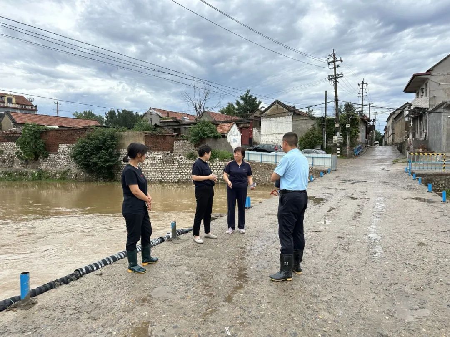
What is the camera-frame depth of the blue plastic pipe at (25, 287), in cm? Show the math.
Edges: (24, 271), (24, 299)
True size parallel to the image plane ≈ 28.5 cm
Size in the image = 299 − 271 = 28 px
Focal length ≈ 280 px
Distance from the camera = focal length × true size / size in the image = 280 × 28.5 / 28 = 285.0 cm
